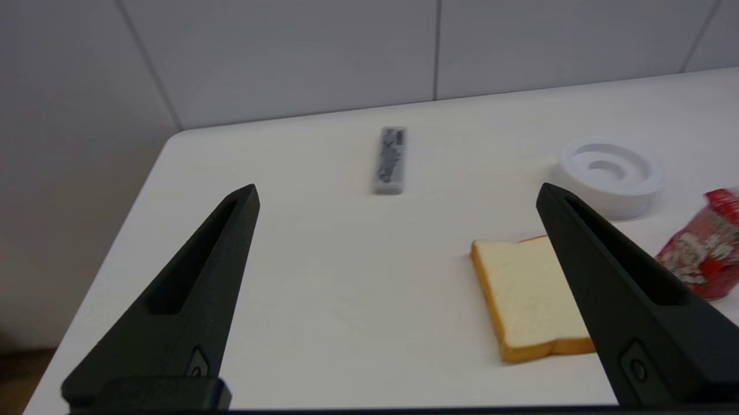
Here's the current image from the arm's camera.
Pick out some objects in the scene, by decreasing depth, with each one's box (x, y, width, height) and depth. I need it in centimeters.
gray remote control: [374, 127, 33, 67], 44.1 cm
white tape roll: [554, 139, 111, 80], 39.9 cm
red snack package: [656, 188, 83, 112], 29.5 cm
bread slice: [471, 236, 124, 126], 29.3 cm

